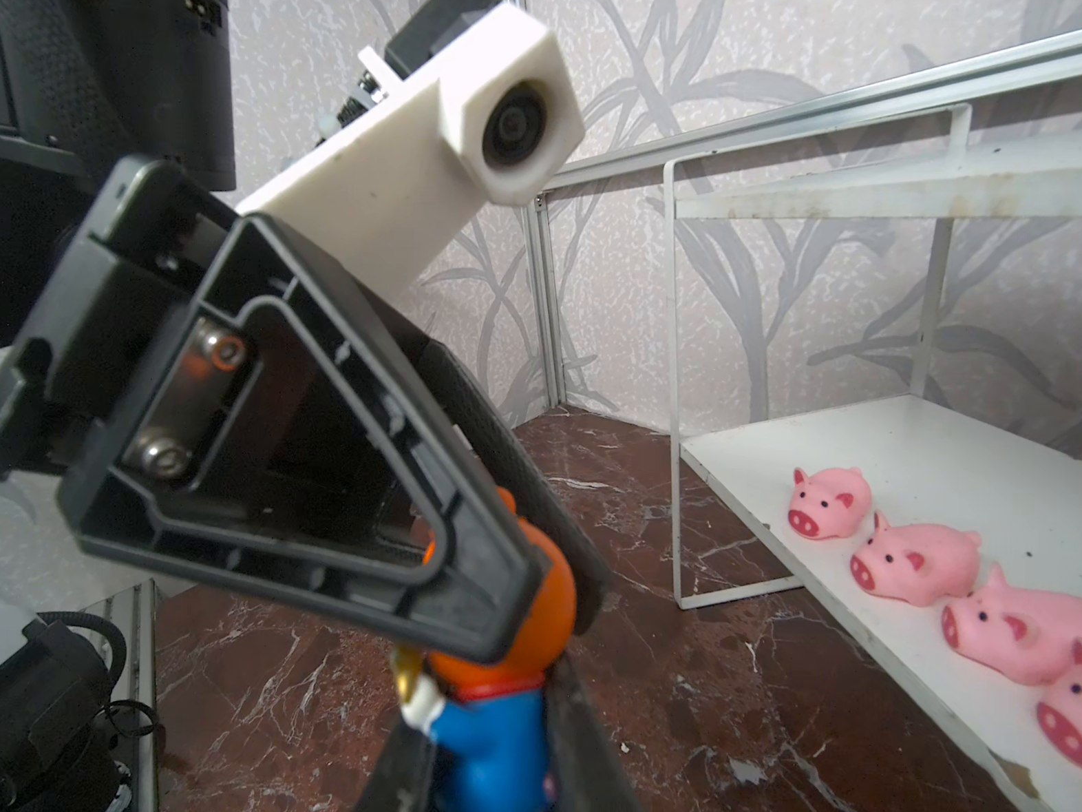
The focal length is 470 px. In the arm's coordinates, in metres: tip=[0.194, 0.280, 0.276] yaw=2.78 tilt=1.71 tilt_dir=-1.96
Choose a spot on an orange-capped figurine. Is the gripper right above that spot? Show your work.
Orange-capped figurine: at (489, 744)
Where the gripper would land: (483, 668)
Offset right in the picture ≈ 0.002 m
Offset up in the picture ≈ -0.022 m
Picture right, in the arm's axes = (cos(yaw), sin(yaw)) = (cos(2.78), sin(2.78)) = (-0.935, 0.354)
Picture up, in the arm's axes = (-sin(yaw), cos(yaw)) = (-0.354, -0.935)
Move = offset right × picture right + offset up × picture up = 0.002 × (-0.935, 0.354) + (-0.022) × (-0.354, -0.935) = (0.006, 0.021) m
Target = tip + move = (0.194, 0.280) + (0.006, 0.021) = (0.200, 0.301) m
Distance to move = √(0.006² + 0.021²) = 0.022 m
Lined up (within 0.02 m)? 0.022 ≥ 0.02, so no
